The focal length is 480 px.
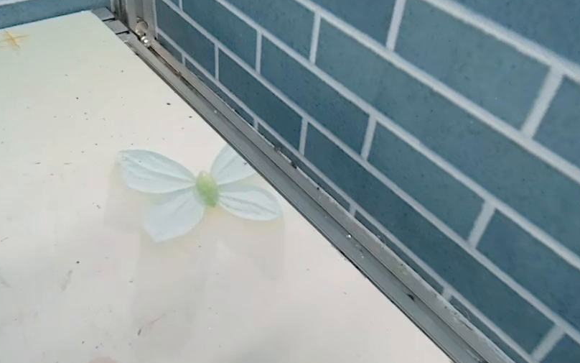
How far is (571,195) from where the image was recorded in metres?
0.237

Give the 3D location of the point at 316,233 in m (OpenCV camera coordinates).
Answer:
(0.017, 0.031, 0.305)

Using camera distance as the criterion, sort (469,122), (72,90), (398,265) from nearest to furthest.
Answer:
(469,122), (398,265), (72,90)

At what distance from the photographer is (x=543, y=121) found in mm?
234

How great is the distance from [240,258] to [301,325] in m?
0.053

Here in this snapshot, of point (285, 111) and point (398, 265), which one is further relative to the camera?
point (285, 111)

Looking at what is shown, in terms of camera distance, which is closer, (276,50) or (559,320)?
(559,320)

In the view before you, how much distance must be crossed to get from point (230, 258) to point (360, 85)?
13.6cm

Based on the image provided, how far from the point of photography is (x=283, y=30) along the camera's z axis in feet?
1.187

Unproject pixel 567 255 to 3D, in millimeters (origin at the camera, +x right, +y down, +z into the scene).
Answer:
(143, 36, 251)

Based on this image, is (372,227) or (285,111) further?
(285,111)

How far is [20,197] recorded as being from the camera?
29.7cm

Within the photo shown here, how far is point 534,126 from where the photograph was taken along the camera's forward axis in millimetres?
239

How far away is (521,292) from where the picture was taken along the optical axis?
28.3cm

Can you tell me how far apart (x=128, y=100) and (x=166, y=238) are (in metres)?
0.136

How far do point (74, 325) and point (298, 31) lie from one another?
230mm

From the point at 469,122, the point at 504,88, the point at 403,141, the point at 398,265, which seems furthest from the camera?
the point at 398,265

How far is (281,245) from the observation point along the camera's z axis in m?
0.295

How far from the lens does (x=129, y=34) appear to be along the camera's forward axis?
466mm

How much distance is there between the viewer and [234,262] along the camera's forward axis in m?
0.282

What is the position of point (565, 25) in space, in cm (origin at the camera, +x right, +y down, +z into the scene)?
(12.0, -6.3, 21.1)

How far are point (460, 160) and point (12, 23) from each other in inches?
16.76

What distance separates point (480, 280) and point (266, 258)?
135 millimetres
